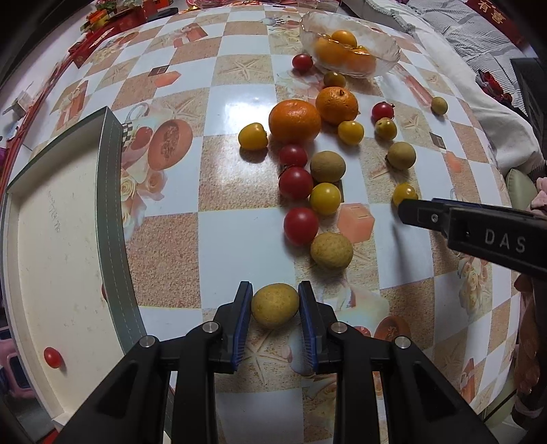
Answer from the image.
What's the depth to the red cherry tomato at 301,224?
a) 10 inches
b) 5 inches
b
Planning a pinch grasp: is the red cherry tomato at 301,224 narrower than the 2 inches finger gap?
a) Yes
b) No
a
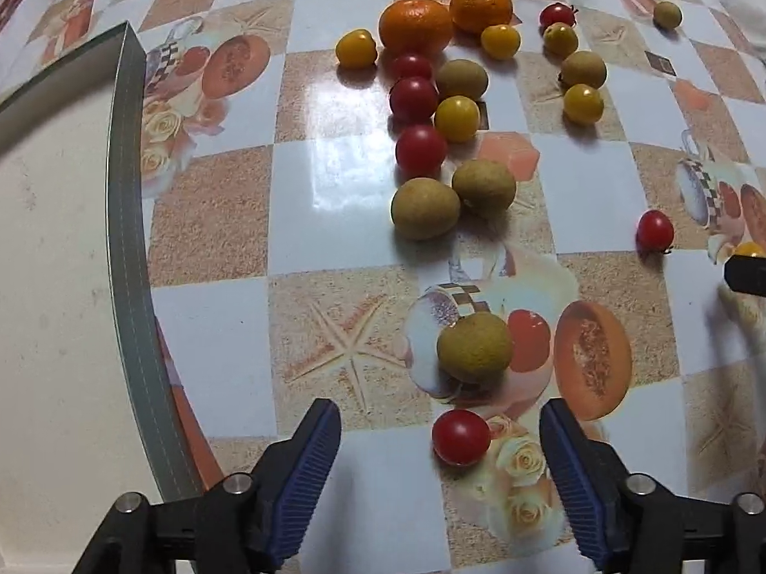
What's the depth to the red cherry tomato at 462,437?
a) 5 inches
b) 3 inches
a
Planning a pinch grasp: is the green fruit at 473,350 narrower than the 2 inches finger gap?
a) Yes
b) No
a
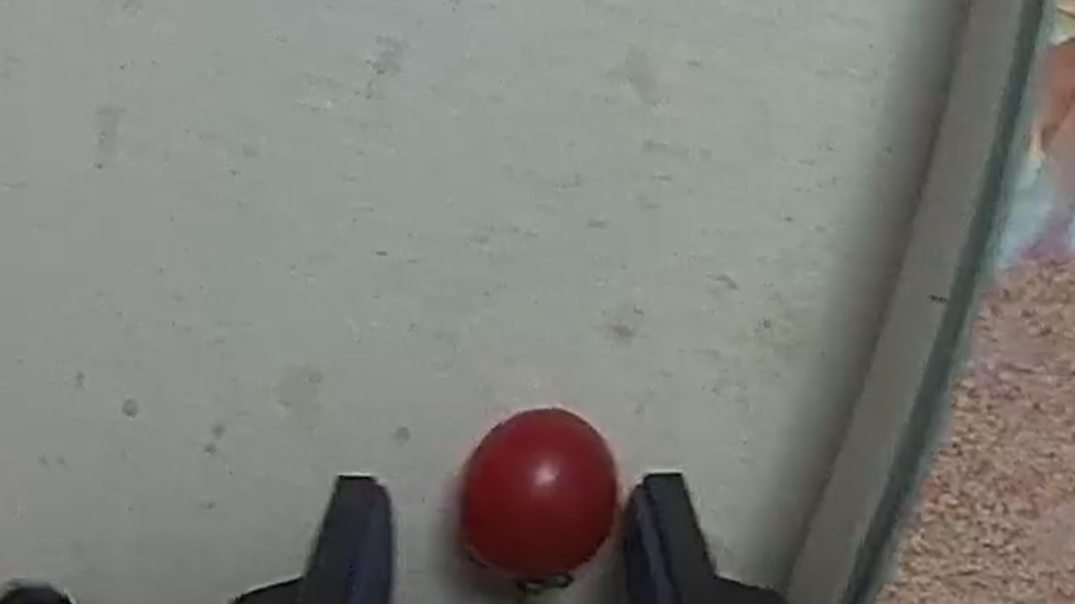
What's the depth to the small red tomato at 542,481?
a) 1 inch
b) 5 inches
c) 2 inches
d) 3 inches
b
